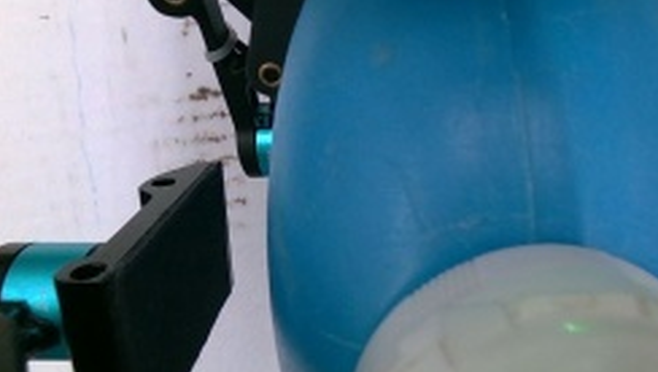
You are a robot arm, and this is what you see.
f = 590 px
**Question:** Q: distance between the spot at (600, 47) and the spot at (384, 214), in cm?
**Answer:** About 3.0 cm.

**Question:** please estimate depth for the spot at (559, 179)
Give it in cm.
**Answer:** About 6.0 cm.

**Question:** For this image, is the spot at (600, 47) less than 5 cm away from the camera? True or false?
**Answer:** False.

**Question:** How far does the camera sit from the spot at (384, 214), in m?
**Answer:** About 0.063 m.

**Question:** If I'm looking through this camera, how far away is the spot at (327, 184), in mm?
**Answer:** About 66 mm.

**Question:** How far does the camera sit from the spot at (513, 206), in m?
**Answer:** About 0.060 m.

